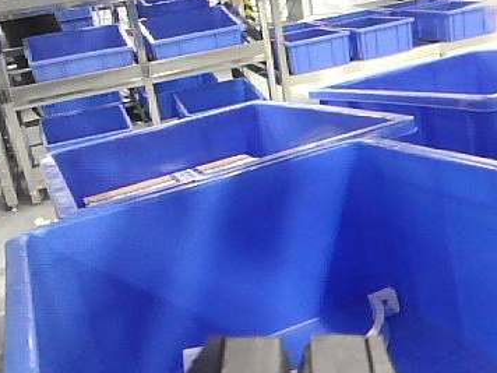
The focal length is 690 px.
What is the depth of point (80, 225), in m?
0.551
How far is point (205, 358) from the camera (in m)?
0.102
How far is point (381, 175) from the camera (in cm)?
59.6
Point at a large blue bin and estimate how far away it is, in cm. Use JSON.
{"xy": [251, 133], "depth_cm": 105.8}
